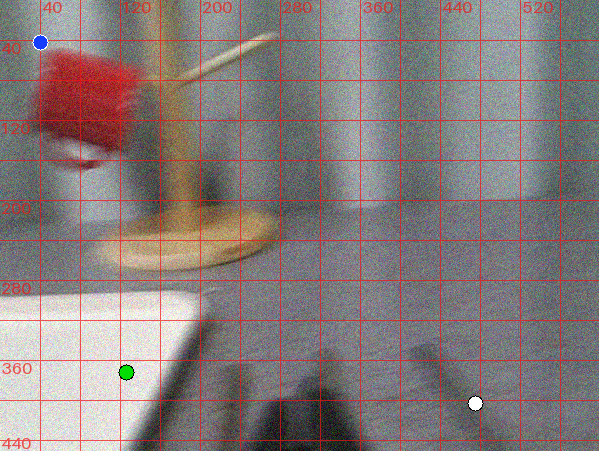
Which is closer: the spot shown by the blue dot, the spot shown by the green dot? The spot shown by the green dot.
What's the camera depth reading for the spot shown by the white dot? Approx. 13 inches.
